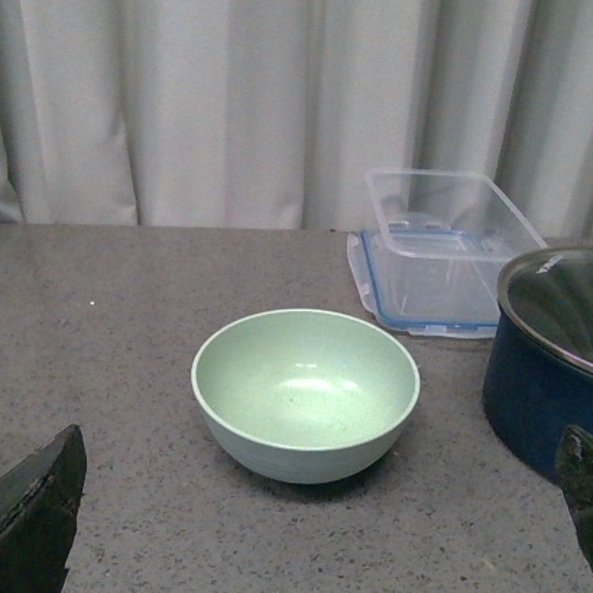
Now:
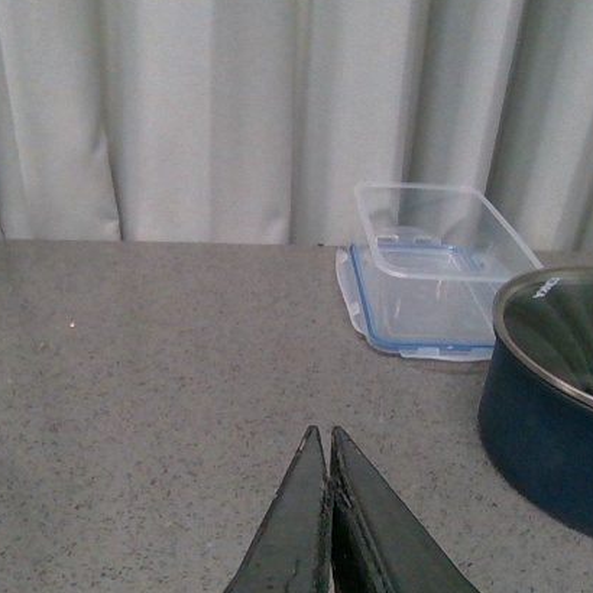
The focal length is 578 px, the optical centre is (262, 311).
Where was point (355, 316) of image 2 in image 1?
[365, 296]
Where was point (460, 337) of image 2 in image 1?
[467, 316]
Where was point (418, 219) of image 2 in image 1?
[429, 205]
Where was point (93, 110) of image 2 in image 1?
[112, 98]
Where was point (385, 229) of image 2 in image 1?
[396, 215]
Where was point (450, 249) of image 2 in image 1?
[459, 235]
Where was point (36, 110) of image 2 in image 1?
[58, 97]
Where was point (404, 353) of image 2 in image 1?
[412, 331]
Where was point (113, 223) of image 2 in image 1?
[131, 208]
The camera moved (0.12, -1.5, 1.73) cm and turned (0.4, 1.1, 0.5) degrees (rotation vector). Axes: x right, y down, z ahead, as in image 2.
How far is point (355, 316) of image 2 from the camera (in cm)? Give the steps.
Match in image 1: (365, 296)
Lens distortion: small
Without the rotation = (365, 296) rotated by (-0.4, -1.1, -0.5) degrees = (353, 299)
Disparity in y = 299 - 316 = -17 px
Pixels from centre = 299 - 311 = -12 px
Depth = (focal length * move down - pixels from centre * move ahead) / disparity = (578 * (-1.5) - (-12) * 1.73) / (-17) = (-867 - (-20.76)) / (-17) = -846.24 / (-17) = 49.8 cm
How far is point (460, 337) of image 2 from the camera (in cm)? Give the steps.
Match in image 1: (467, 316)
Lens distortion: small
Without the rotation = (467, 316) rotated by (-0.4, -1.1, -0.5) degrees = (455, 318)
Disparity in y = 318 - 337 = -19 px
Pixels from centre = 318 - 311 = 7 px
Depth = (focal length * move down - pixels from centre * move ahead) / disparity = (578 * (-1.5) - 7 * 1.73) / (-19) = (-867 - 12.11) / (-19) = -879.11 / (-19) = 46.3 cm
